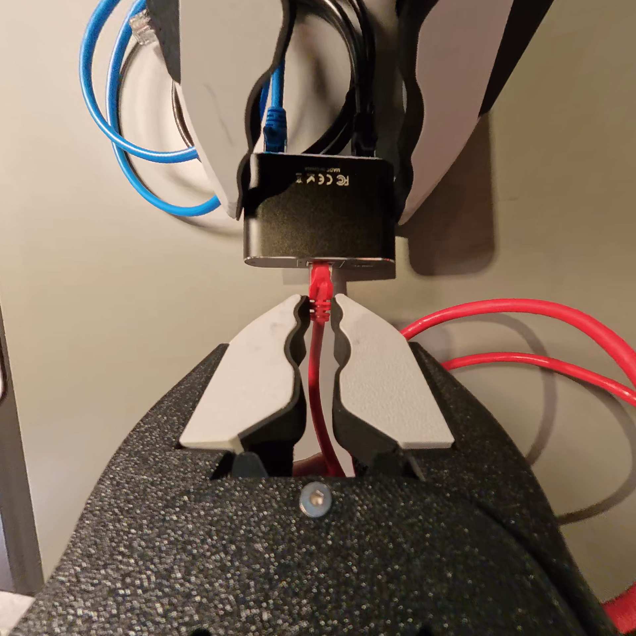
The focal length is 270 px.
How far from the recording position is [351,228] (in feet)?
0.420

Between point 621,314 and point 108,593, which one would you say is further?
point 621,314

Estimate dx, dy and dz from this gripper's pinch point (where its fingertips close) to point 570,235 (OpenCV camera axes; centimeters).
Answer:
(13.8, -3.5, 0.2)

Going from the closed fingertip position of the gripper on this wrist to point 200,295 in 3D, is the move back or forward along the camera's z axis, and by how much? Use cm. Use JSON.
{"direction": "forward", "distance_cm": 5.6}

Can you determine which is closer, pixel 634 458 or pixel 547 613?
pixel 547 613

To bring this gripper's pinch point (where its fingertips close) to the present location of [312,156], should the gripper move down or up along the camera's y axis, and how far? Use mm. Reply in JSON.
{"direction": "up", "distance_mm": 67}

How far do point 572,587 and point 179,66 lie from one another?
0.491ft

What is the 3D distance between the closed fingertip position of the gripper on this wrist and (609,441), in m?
0.186

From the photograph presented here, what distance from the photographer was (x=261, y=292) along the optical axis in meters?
0.189

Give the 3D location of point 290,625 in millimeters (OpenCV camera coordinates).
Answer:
(-4, 42, 37)

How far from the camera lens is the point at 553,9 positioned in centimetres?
13.5

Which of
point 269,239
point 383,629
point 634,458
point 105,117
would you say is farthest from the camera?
point 105,117

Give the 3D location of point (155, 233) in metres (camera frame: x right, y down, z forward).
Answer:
(-0.122, -0.064, 0.201)

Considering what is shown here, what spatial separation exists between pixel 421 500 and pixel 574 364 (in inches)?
6.43

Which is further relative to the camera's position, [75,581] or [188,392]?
[188,392]

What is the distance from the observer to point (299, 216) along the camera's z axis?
0.126m

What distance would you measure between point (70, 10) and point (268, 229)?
247mm

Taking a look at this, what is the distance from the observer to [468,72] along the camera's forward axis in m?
0.086

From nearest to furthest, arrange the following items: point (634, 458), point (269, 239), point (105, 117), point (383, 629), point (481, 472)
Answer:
1. point (383, 629)
2. point (481, 472)
3. point (269, 239)
4. point (634, 458)
5. point (105, 117)

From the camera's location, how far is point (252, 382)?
0.257 feet

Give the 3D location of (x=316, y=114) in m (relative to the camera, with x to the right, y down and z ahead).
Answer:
(-0.001, -0.126, 0.166)

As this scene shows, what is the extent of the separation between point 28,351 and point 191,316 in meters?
0.175

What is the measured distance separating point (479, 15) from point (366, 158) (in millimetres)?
59

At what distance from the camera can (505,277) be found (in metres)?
0.155

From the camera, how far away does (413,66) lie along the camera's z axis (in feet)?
0.278

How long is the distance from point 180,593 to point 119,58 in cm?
28.5

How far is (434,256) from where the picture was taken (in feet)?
0.530
